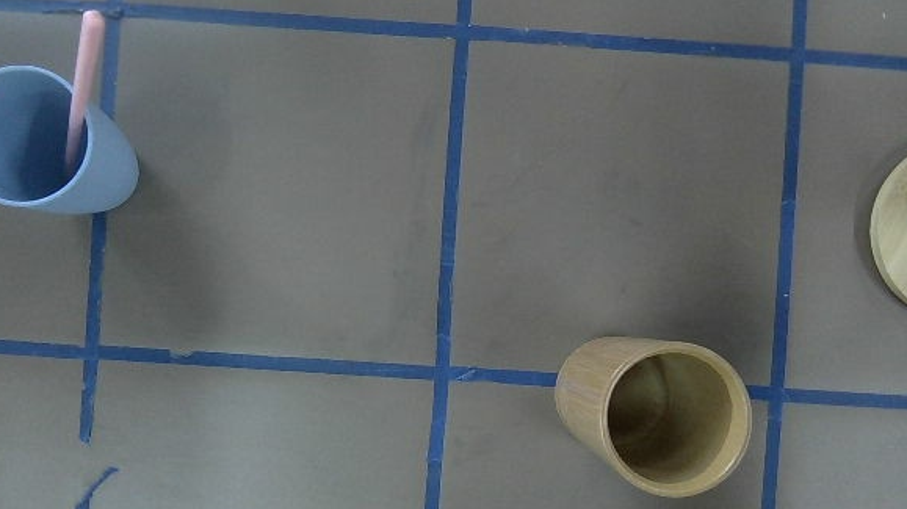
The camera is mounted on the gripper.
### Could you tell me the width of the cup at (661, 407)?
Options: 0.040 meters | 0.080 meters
0.080 meters

